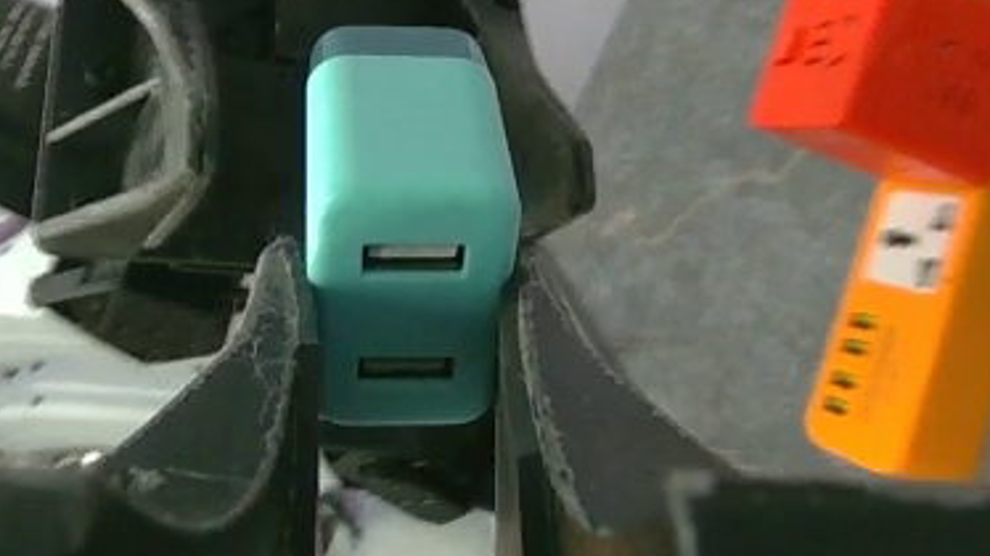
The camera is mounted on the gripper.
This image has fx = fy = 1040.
1. Subtracting the camera distance of the red cube adapter from that of the teal charger, is the result negative or positive?
Negative.
2. From the camera's view, does putting your hand on the left side of the teal charger and pushing move the teal charger toward the orange power strip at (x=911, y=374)?
Yes.
3. To push the red cube adapter off the nearer of the photo's left and right edges, which side of it do I poke, left or right?
Left.
4. With a gradient filter shading the lower part of the frame, which of the orange power strip or the teal charger receives heavier shading?
The orange power strip.
5. For an observer opposite the camera and looking at it, does the teal charger appear to the left of the orange power strip?
No.
6. If a second camera were placed far out along the first camera's view direction, facing back at it, which object would it see as closer, the teal charger or the orange power strip?
The orange power strip.
